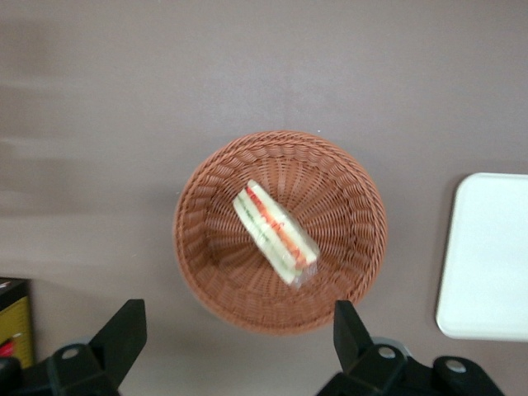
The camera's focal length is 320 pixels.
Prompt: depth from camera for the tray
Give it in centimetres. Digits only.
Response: 50

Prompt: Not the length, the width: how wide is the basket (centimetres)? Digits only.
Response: 29

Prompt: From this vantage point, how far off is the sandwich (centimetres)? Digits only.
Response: 40

